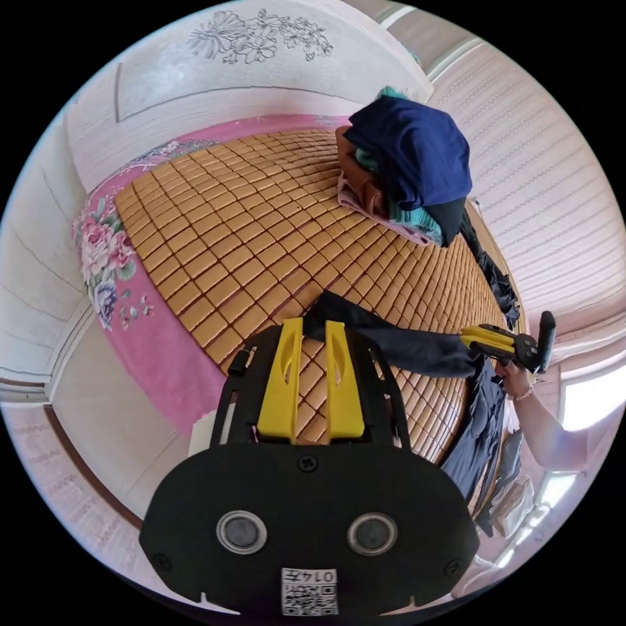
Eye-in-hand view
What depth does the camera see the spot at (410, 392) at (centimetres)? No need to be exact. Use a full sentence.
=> The range from the camera to the spot at (410, 392) is 26 centimetres.
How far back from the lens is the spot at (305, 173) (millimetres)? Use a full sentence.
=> From the viewpoint of this photo, the spot at (305, 173) is 295 millimetres away.
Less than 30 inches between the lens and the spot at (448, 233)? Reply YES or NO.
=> YES.
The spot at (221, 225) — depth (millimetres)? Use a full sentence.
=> The spot at (221, 225) sits 211 millimetres from the camera.
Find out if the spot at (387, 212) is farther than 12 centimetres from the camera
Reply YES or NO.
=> YES.
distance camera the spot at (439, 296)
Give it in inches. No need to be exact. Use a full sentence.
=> The distance from the camera to the spot at (439, 296) is 14 inches.
